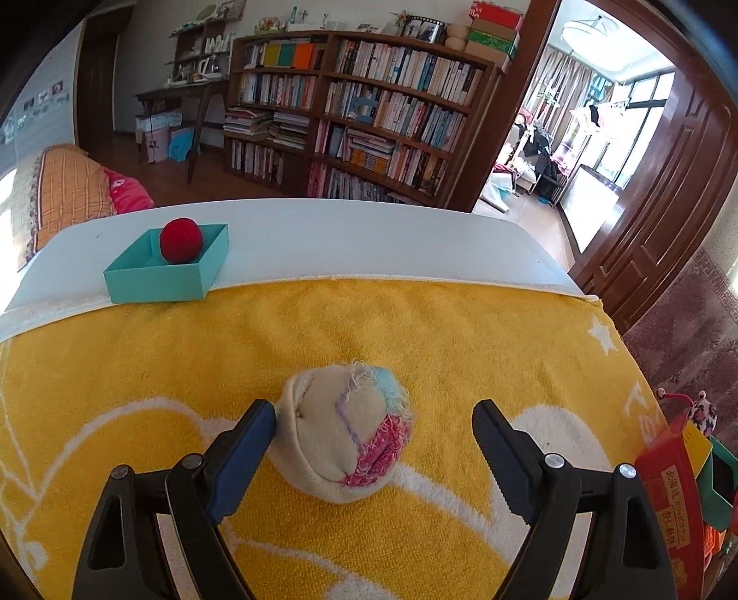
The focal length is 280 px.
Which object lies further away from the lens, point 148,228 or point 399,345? Point 148,228.
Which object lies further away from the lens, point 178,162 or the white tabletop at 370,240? Point 178,162.
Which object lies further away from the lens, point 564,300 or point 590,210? Point 590,210.
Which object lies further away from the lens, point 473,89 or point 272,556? Point 473,89.
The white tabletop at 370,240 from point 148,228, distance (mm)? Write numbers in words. Two hundred sixty-one millimetres.
